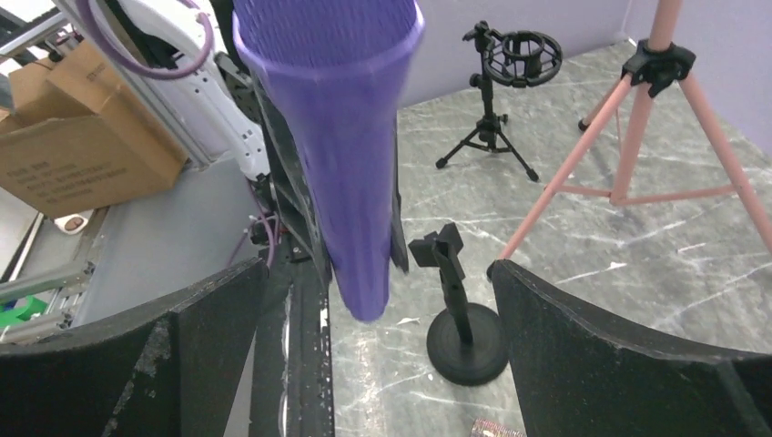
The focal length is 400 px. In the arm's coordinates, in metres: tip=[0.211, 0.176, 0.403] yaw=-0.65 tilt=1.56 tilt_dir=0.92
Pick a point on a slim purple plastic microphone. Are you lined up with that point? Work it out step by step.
Slim purple plastic microphone: at (325, 50)
Where the gripper would land if it went straight down: (377, 266)
Offset right in the image ≈ 0.011 m (measured parallel to the ground, though from here the point appears left of the landing spot)
Offset up in the image ≈ 0.006 m
Image right, in the arm's axes = (cos(yaw), sin(yaw)) = (cos(-0.65), sin(-0.65)) = (0.796, -0.605)
Image up, in the arm's axes = (-sin(yaw), cos(yaw)) = (0.605, 0.796)
Move = offset right * image right + offset up * image up = 0.011 * (0.796, -0.605) + 0.006 * (0.605, 0.796) = (0.012, -0.002) m
New position = tip + move = (0.211, 0.176) + (0.012, -0.002) = (0.223, 0.174) m
Distance to move = sqrt(0.012^2 + (-0.002)^2) = 0.012 m
Lined up (within 0.02 m)? 0.012 < 0.02, so yes
